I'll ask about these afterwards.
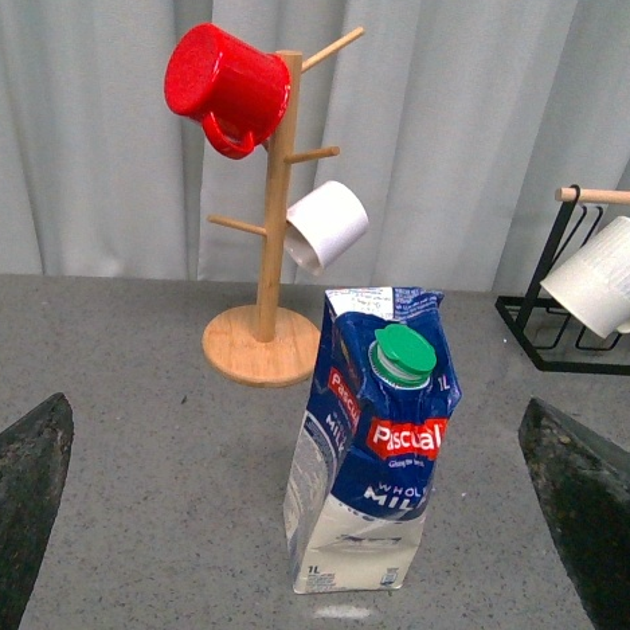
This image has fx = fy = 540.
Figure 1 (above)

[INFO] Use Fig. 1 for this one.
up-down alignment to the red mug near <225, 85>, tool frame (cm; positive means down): -2.0
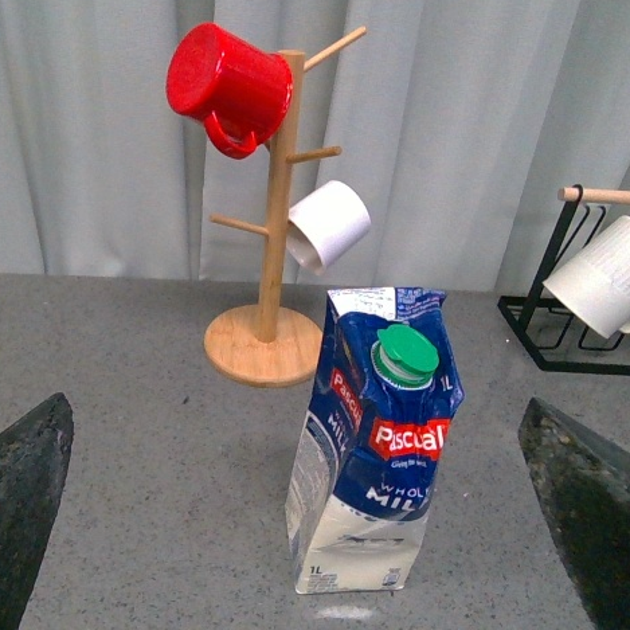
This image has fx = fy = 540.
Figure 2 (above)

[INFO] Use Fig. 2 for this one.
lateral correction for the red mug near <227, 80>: left
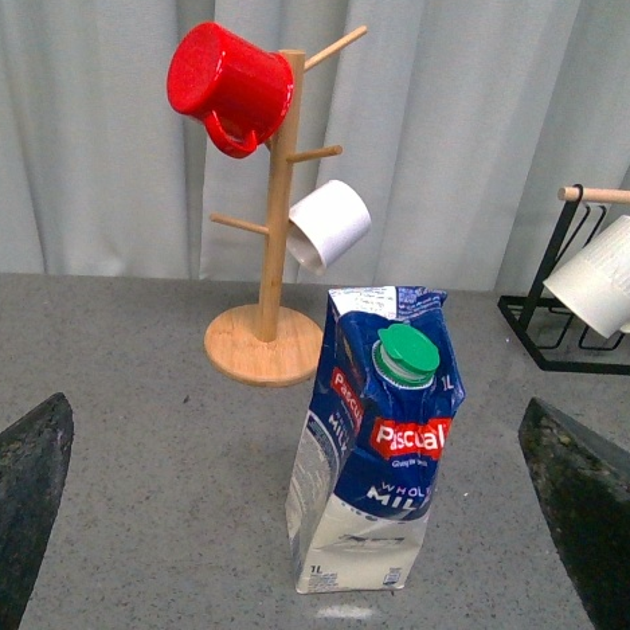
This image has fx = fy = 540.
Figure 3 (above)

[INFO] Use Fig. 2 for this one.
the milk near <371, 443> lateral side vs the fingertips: right
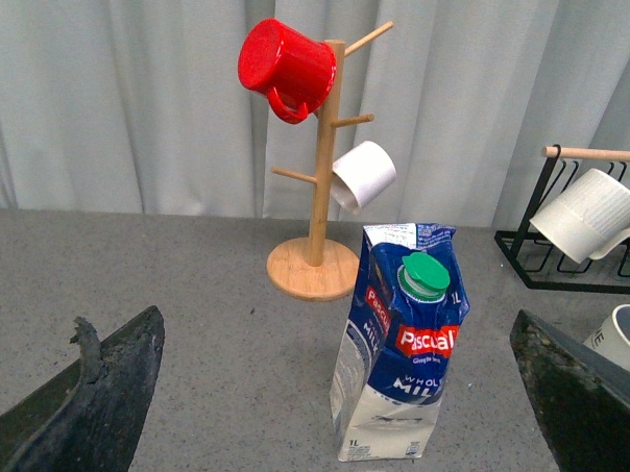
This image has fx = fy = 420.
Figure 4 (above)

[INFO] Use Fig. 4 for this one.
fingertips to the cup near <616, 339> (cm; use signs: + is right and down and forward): (+28.4, +19.6, +20.6)
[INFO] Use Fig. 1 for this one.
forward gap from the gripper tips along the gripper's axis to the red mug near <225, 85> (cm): 32.2
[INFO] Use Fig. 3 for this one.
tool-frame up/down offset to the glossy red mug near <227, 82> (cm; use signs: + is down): -2.2
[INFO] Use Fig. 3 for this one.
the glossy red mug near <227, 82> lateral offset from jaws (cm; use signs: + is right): -2.0
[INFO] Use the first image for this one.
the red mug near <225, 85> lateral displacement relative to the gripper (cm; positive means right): -2.2
